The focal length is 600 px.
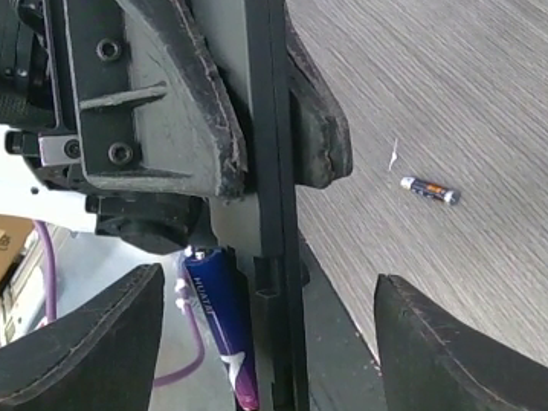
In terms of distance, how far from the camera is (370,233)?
432 millimetres

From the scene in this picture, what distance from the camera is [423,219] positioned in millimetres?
400

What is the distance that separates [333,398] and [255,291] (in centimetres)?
31.8

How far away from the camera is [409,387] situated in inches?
4.17

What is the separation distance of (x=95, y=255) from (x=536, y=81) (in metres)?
0.558

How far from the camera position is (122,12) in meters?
0.172

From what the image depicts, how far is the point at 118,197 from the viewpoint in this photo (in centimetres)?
41.6

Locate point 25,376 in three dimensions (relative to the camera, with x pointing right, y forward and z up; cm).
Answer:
(-3.2, 7.7, -2.2)

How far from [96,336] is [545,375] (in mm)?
67

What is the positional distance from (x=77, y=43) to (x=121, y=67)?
0.045 feet

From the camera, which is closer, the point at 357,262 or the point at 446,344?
the point at 446,344

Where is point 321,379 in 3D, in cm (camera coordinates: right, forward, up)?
(3.5, 43.5, -12.7)

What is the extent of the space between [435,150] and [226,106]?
0.309 meters

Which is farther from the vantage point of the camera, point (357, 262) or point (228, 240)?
point (357, 262)

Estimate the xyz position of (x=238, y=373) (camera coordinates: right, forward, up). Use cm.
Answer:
(-0.9, 14.8, -4.2)

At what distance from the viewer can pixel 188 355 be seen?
0.561 metres

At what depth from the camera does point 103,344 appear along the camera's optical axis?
0.096 meters

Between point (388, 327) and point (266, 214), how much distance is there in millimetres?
35

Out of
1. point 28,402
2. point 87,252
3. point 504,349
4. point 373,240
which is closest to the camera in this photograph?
point 28,402

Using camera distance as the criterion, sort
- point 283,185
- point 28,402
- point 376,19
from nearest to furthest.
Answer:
point 28,402, point 283,185, point 376,19

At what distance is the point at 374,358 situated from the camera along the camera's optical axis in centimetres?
40.6

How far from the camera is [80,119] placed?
0.171m

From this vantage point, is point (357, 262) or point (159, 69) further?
point (357, 262)
